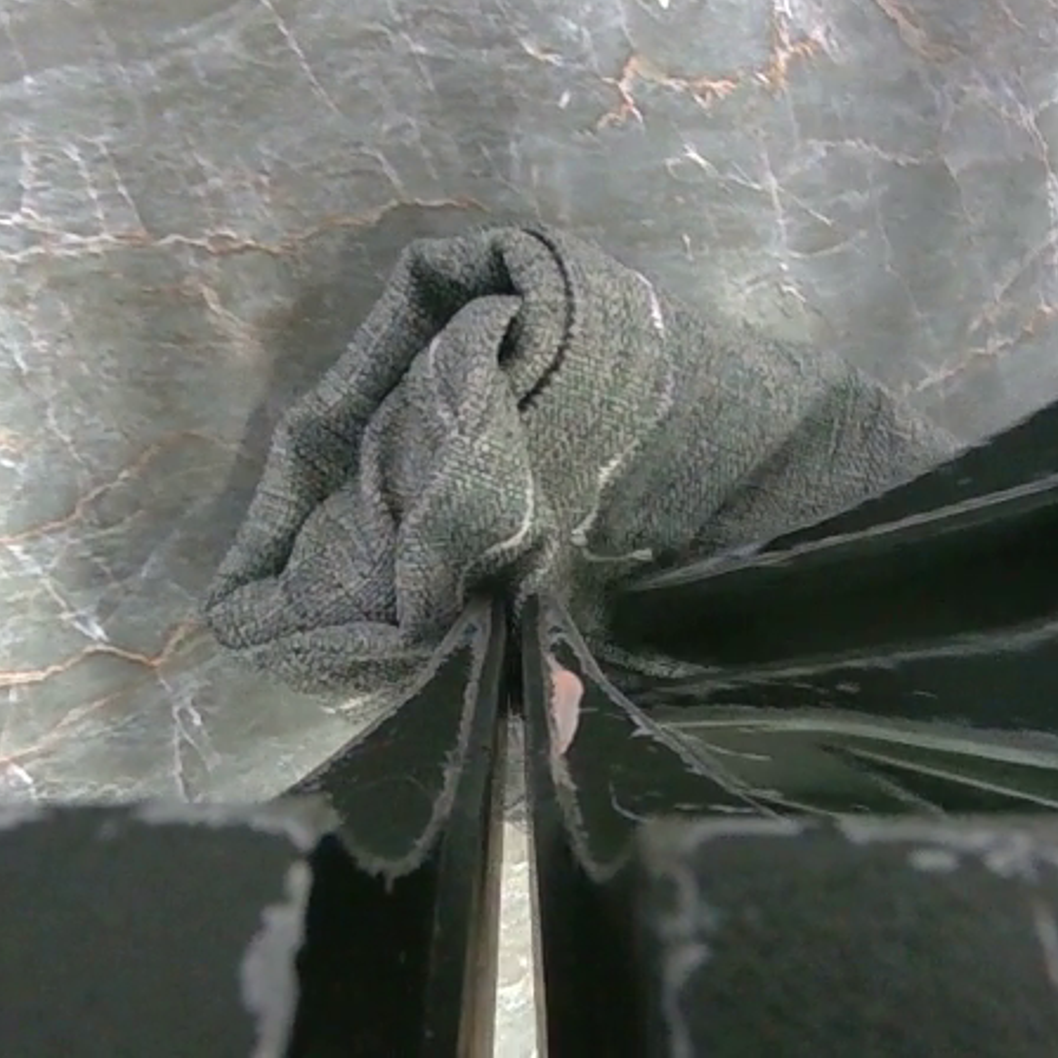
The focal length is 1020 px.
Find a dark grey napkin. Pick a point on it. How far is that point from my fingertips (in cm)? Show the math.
Where the fingertips would meet: pixel (512, 622), depth ≈ 14.9 cm
Dark grey napkin: pixel (556, 430), depth ≈ 14.1 cm
Forward = object depth - fingertip depth = 14.1 - 14.9 = -0.8 cm
Right of the fingertips ≈ 0.6 cm
Down from the fingertips ≈ -2.7 cm
Straight-line distance = √(forward² + right² + down²) = √((-0.8)² + 0.6² + (-2.7)²) = 2.9 cm
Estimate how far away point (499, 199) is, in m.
0.16
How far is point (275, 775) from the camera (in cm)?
15.8
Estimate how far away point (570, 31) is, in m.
0.16
